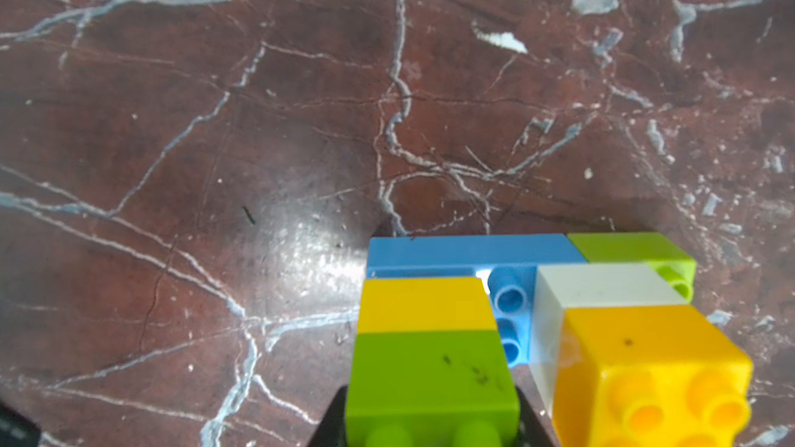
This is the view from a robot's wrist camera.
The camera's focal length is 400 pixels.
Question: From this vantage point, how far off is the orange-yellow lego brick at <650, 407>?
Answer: I'd say 8.2 centimetres.

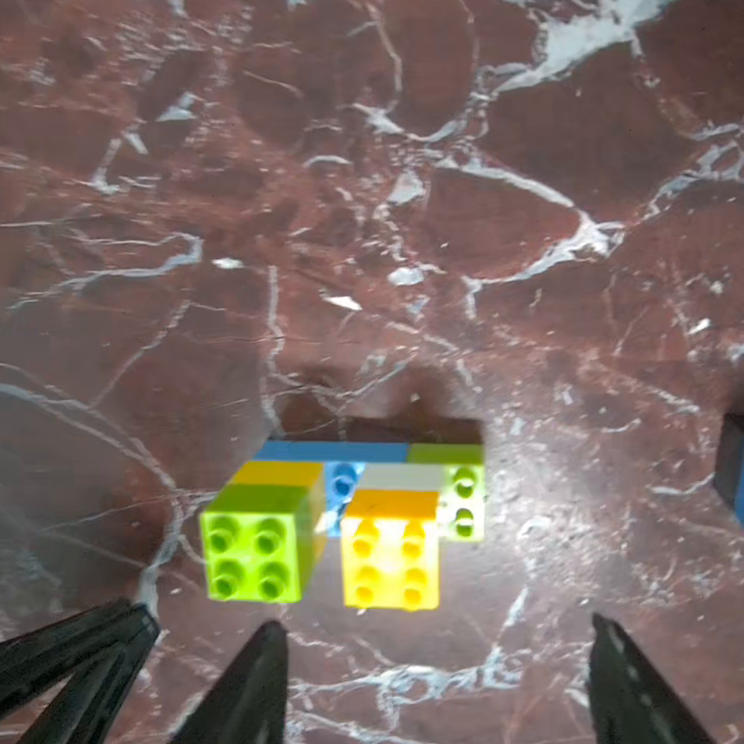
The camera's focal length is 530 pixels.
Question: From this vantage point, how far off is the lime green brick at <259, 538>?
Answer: I'd say 17.5 centimetres.

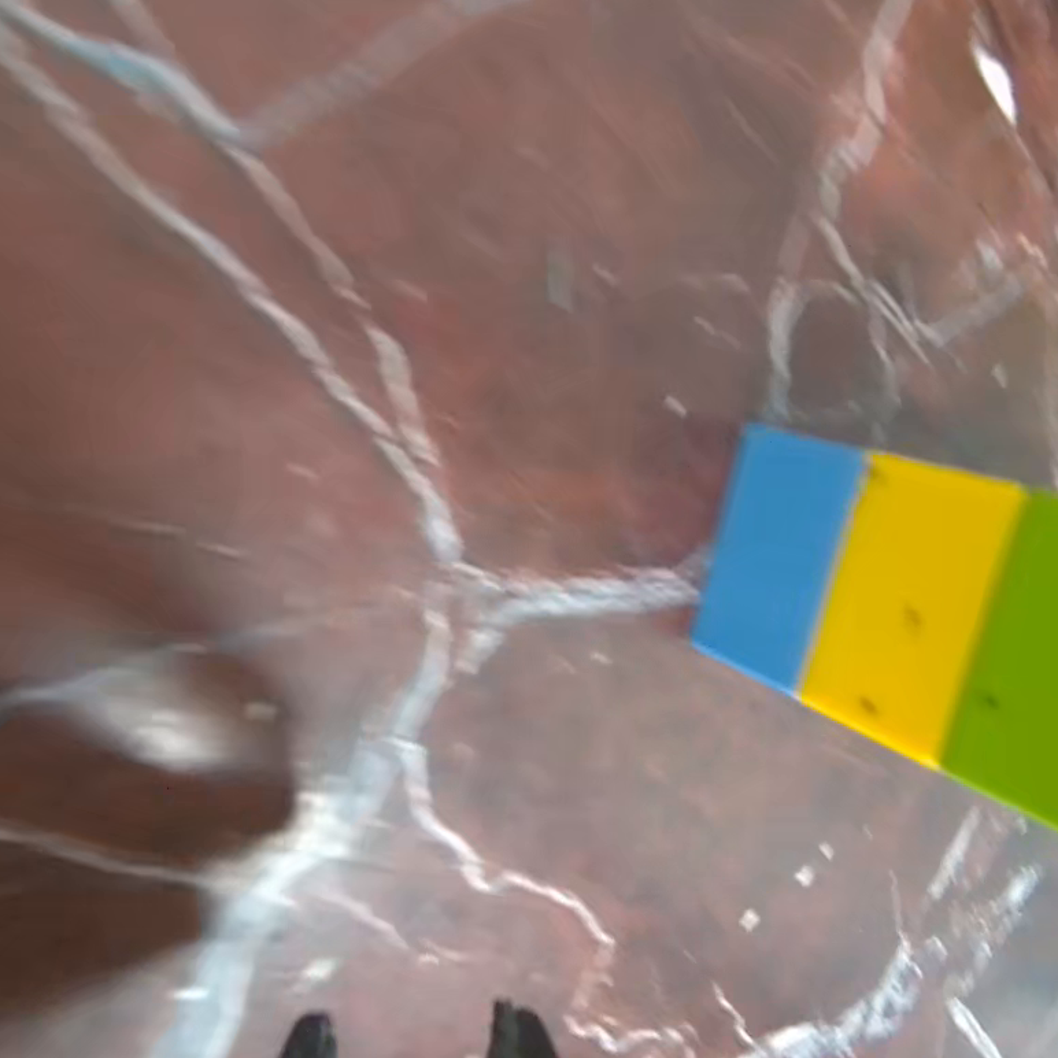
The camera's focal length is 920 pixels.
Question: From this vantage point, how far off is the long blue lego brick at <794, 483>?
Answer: I'd say 12.6 centimetres.

